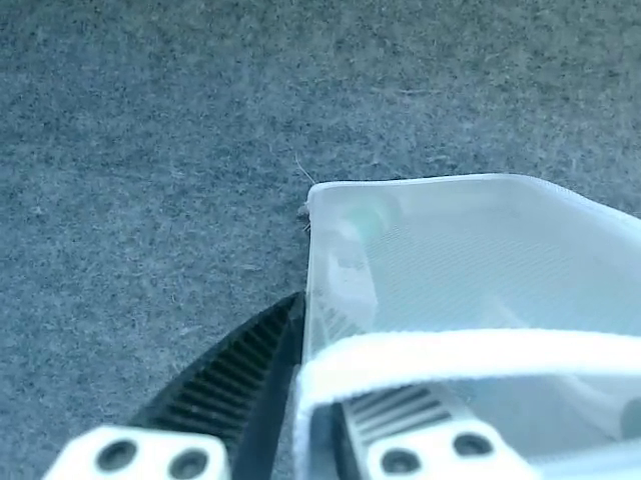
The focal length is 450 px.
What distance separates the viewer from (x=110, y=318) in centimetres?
27.5

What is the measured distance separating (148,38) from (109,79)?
0.03 metres

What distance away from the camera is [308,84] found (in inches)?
10.88

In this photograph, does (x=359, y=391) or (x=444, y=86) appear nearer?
(x=359, y=391)

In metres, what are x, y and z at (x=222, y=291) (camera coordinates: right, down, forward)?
(-0.057, 0.036, 0.276)

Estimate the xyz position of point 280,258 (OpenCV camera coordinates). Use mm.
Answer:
(-22, 16, 276)

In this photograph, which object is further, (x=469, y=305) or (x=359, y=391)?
(x=469, y=305)

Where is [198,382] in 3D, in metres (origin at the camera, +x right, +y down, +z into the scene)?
(-0.024, 0.031, 0.094)

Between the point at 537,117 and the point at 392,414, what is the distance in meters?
0.25

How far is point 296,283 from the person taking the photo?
0.28m

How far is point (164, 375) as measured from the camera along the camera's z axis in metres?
0.28

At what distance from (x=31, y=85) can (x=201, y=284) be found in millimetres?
158

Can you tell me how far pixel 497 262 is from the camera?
0.24m

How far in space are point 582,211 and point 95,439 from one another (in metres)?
0.27

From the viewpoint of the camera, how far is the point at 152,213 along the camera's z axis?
0.902 feet

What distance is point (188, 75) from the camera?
0.901 feet

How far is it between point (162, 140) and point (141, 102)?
0.085 feet

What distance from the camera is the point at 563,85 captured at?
280 mm

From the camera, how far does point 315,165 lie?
0.28m

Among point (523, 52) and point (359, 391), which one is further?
point (523, 52)

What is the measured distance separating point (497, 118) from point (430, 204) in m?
0.07
